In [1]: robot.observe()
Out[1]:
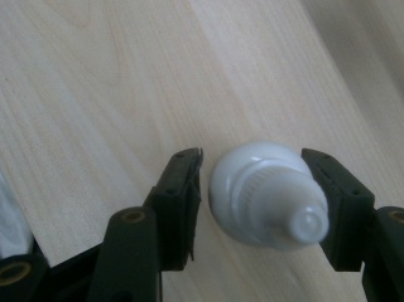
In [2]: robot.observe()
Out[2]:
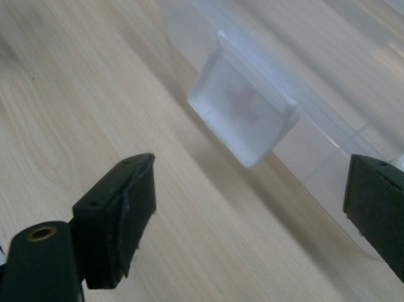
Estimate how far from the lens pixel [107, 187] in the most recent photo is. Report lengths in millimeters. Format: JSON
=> {"result_mm": 75}
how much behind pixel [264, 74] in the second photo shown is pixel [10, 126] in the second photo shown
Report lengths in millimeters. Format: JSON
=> {"result_mm": 118}
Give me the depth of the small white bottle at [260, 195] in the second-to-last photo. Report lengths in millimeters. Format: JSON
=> {"result_mm": 72}
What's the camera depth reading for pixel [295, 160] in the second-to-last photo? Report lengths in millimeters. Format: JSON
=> {"result_mm": 86}
